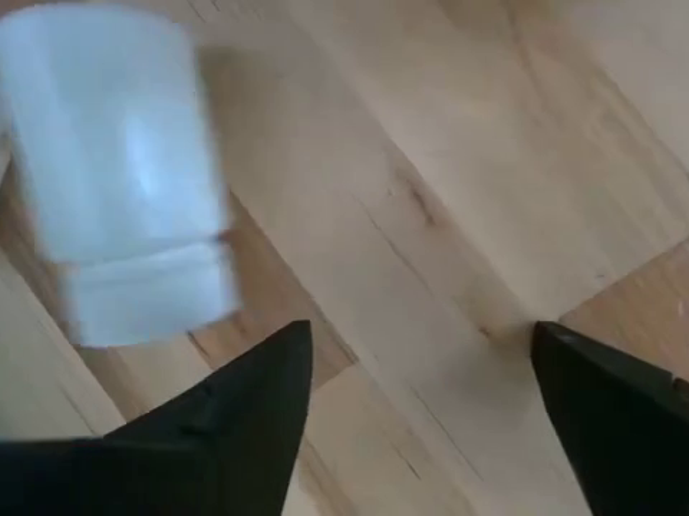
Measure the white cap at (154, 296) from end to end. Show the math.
Physical size ~ 3.9 cm
Endpoints: (71, 313), (234, 280)
Size in pixels = sqrt((234 - 71)**2 + (313 - 280)**2) = 166 px
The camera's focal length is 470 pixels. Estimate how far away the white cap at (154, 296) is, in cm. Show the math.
Distance from the camera = focal length * physical size / size in pixels = 470 * 3.9 / 166 = 11.0 cm
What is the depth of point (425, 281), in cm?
11.1
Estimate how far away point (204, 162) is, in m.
0.109
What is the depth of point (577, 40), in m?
0.091
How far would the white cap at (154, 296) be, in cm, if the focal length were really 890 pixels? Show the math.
Distance from the camera = focal length * physical size / size in pixels = 890 * 3.9 / 166 = 20.9 cm
